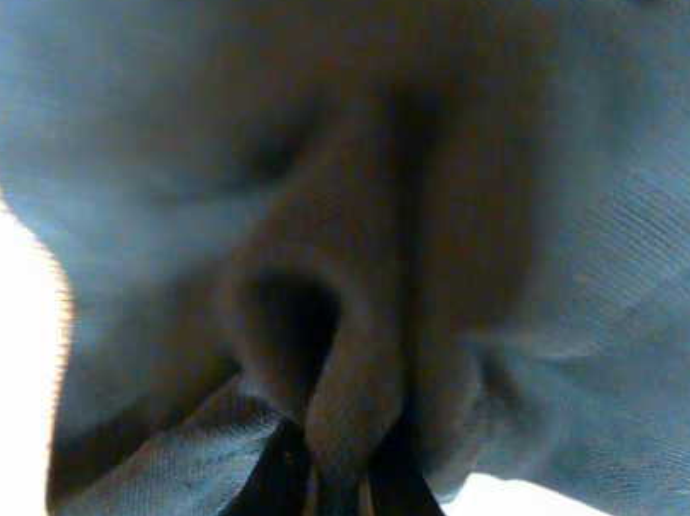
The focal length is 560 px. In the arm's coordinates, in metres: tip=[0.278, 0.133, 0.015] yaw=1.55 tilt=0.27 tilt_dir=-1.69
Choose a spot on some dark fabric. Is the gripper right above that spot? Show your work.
Dark fabric: at (440, 169)
Where the gripper would land: (368, 343)
Error right in the image ~ 0.011 m
Error up in the image ~ 0.037 m
Image right, in the arm's axes = (cos(yaw), sin(yaw)) = (cos(1.55), sin(1.55)) = (0.021, 1.000)
Image up, in the arm's axes = (-sin(yaw), cos(yaw)) = (-1.000, 0.021)
Move = error right * image right + error up * image up = 0.011 * (0.021, 1.000) + 0.037 * (-1.000, 0.021) = (-0.037, 0.012) m
Target = tip + move = (0.278, 0.133) + (-0.037, 0.012) = (0.241, 0.145) m
Distance to move = sqrt((-0.037)**2 + 0.012**2) = 0.039 m
Lined up (within 0.02 m)? 0.039 >= 0.02, so no
